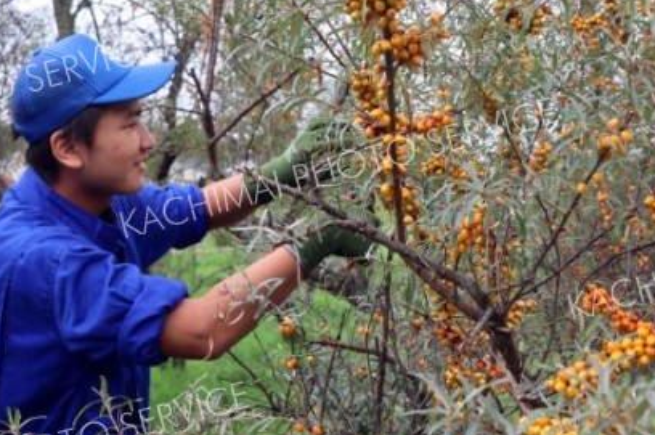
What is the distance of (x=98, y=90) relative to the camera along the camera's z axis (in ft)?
7.05

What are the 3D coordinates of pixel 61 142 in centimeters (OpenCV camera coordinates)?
(-59, -17, 217)

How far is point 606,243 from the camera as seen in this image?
2053mm

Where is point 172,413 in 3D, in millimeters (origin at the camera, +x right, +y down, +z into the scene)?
(-284, 359, 1801)

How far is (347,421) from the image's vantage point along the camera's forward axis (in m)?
1.94

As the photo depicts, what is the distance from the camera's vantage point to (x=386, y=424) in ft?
6.55

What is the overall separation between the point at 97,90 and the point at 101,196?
25 cm

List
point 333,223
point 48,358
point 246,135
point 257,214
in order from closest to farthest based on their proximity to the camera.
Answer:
1. point 333,223
2. point 48,358
3. point 257,214
4. point 246,135

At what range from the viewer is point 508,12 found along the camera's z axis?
180cm

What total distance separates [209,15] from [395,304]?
1779mm

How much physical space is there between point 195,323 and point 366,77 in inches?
21.9

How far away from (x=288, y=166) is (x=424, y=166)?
28.4 inches

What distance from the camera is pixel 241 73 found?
305 cm

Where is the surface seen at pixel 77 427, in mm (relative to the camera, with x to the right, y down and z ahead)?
(-538, 453, 2121)

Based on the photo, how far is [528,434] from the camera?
1.19m

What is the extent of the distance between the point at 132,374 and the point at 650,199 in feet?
4.11

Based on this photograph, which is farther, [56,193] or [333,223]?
[56,193]

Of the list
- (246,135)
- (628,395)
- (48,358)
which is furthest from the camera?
(246,135)

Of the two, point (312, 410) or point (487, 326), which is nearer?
point (487, 326)

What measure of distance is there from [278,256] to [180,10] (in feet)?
7.29

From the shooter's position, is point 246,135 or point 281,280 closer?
point 281,280

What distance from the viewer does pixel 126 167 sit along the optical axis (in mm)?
2129

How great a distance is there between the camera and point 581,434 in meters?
1.03
